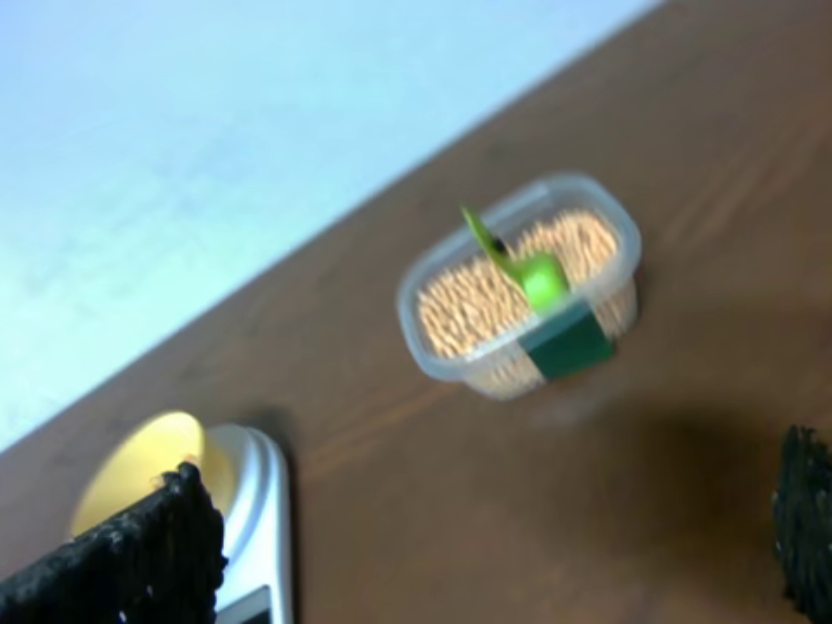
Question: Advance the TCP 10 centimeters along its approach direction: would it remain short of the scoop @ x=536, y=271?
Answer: yes

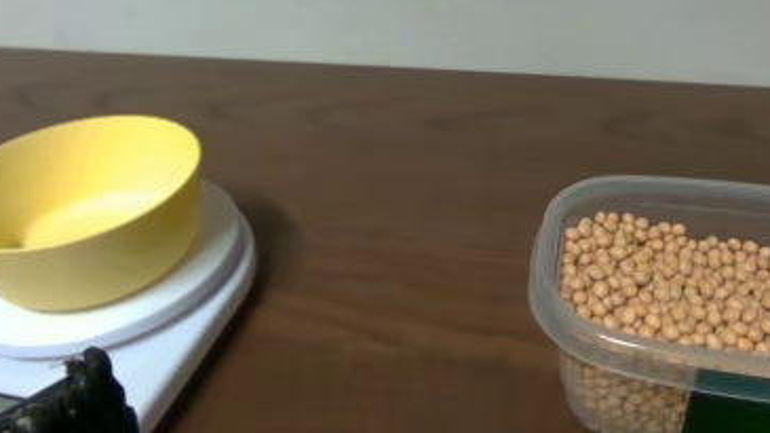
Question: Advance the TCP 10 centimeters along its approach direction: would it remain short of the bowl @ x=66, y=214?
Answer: yes

